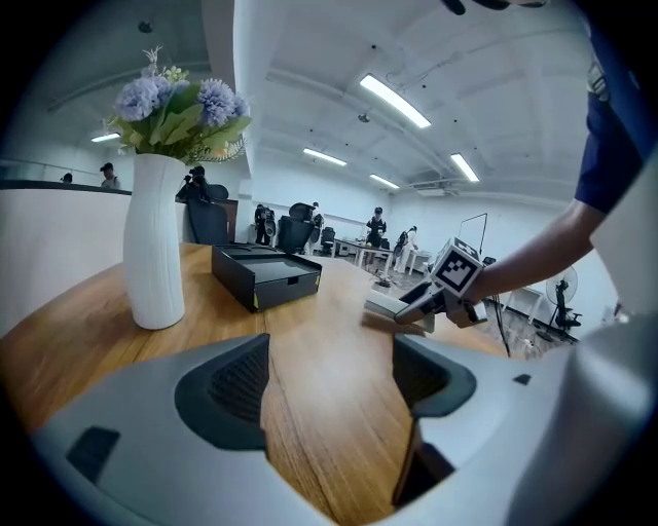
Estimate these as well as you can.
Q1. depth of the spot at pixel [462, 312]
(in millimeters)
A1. Approximately 223 mm.

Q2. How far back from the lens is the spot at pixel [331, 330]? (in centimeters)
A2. Maybe 27.0 cm.

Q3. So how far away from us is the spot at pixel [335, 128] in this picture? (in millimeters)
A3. It's about 3102 mm away.

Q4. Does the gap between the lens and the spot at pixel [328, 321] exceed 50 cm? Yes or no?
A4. No.

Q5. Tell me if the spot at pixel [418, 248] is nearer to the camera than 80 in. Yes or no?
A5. No.

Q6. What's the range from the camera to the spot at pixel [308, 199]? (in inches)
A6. Depth: 193.6 in.

